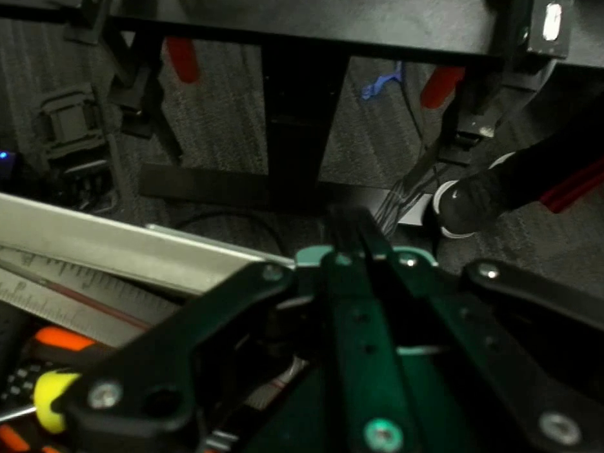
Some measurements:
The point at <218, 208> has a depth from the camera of 110.3 cm.
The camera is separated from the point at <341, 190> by 109.3 cm.
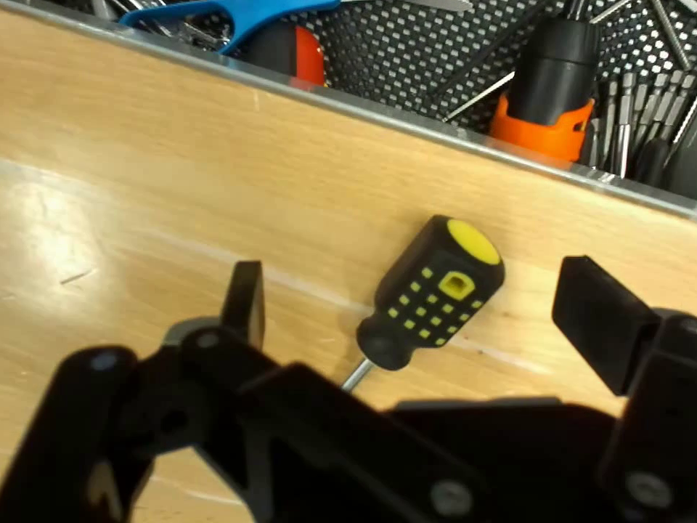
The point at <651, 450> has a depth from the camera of 7.3 cm.
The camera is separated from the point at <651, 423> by 7.8 cm.
